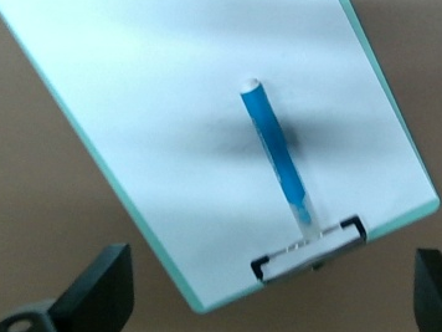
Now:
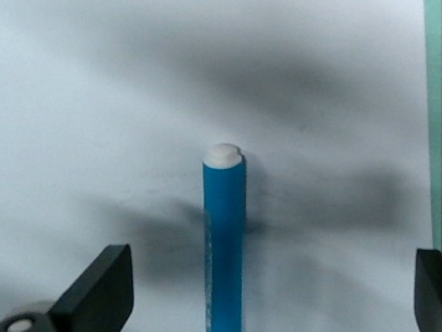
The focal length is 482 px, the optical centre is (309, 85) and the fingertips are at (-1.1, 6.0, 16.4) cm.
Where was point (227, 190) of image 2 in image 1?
[258, 103]
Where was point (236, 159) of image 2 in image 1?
[255, 85]
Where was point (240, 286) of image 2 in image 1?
[288, 153]
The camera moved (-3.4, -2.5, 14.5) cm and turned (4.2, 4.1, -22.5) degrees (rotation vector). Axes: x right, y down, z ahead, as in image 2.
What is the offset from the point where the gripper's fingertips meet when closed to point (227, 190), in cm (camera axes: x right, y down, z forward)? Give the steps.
In image 1: (258, 103)
Lens distortion: small
Without the rotation = (258, 103) rotated by (-4.2, -4.1, 22.5) degrees = (213, 110)
Shift in y = 110 - 190 = -80 px
Pixels from centre = 110 - 85 = 25 px
Depth = (focal length · move down - pixels from centre · move ahead) / shift = (482 · (-2.5) - 25 · 14.5) / (-80) = (-1205 - 362.5) / (-80) = -1567.5 / (-80) = 19.6 cm
Right of the camera = (x - centre x) · depth / focal length = (227 - 309) · 19.6 / 482 = -3.3 cm
Down from the camera = (y - centre y) · depth / focal length = (190 - 85) · 19.6 / 482 = 4.3 cm
From the fingertips = (right, down, depth) - fingertips = (-3.3, 4.3, 19.6) - (-1.1, 6.0, 16.4) = (-2.2, -1.7, 3.2) cm
Would the fingertips close on that exact spot? no
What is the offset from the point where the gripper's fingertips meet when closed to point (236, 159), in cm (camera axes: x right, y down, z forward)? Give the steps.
In image 1: (255, 85)
Lens distortion: small
Without the rotation = (255, 85) rotated by (-4.2, -4.1, 22.5) degrees = (218, 92)
Shift in y = 92 - 159 = -67 px
Pixels from centre = 92 - 85 = 7 px
Depth = (focal length · move down - pixels from centre · move ahead) / shift = (482 · (-2.5) - 7 · 14.5) / (-67) = (-1205 - 101.5) / (-67) = -1306.5 / (-67) = 19.5 cm
Right of the camera = (x - centre x) · depth / focal length = (236 - 309) · 19.5 / 482 = -3.0 cm
Down from the camera = (y - centre y) · depth / focal length = (159 - 85) · 19.5 / 482 = 3.0 cm
From the fingertips = (right, down, depth) - fingertips = (-3.0, 3.0, 19.5) - (-1.1, 6.0, 16.4) = (-1.9, -3.0, 3.1) cm
Would the fingertips close on that exact spot? no
